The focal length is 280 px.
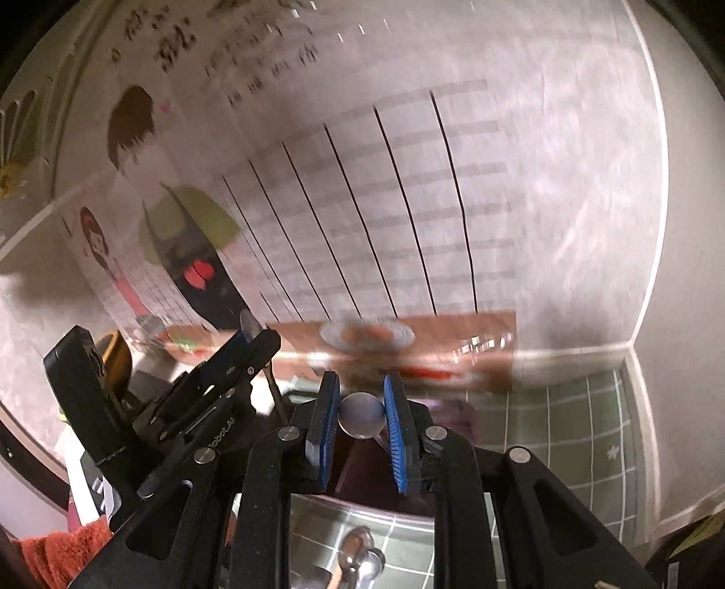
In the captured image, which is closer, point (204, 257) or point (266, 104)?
point (266, 104)

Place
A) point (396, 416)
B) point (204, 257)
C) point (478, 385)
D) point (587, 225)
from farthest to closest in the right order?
point (204, 257) → point (478, 385) → point (587, 225) → point (396, 416)

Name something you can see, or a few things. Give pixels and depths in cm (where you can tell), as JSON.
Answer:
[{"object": "orange cloth", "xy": [64, 548]}, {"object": "green tiled counter", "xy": [567, 417], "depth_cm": 22.1}, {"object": "smaller metal spoon", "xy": [361, 415], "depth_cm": 11.1}]

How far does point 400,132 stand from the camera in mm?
166

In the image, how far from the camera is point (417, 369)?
0.317 meters

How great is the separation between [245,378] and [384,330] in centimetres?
17.7

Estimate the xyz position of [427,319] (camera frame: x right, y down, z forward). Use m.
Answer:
(0.066, 0.011, 0.273)

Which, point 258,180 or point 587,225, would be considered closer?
point 587,225

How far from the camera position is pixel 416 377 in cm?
32.4

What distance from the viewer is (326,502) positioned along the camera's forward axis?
0.257 m

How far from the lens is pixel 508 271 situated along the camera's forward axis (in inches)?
8.24

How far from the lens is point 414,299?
263 millimetres

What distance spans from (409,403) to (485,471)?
0.039m

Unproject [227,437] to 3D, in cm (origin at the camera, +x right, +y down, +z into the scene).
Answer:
(-7.3, 7.1, 12.7)

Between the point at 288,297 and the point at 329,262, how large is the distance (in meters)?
0.084

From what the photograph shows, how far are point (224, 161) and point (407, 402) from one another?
0.261 metres

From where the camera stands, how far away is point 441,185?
7.23 inches

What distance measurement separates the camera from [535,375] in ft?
0.848
